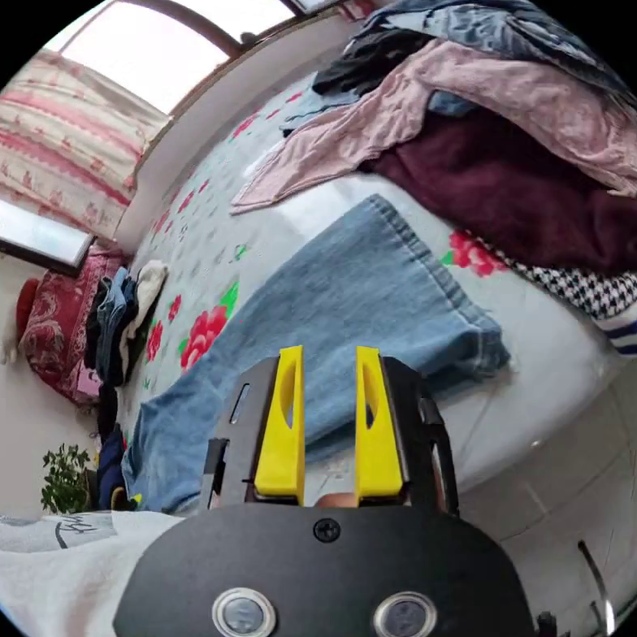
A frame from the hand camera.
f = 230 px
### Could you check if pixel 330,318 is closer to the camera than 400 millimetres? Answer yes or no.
Yes

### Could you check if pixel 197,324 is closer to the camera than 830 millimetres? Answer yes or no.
Yes

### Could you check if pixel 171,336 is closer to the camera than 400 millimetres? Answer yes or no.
No

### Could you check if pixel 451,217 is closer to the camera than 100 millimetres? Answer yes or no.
No

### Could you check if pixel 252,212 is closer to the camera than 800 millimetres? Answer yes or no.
Yes

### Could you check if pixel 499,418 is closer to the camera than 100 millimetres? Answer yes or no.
No

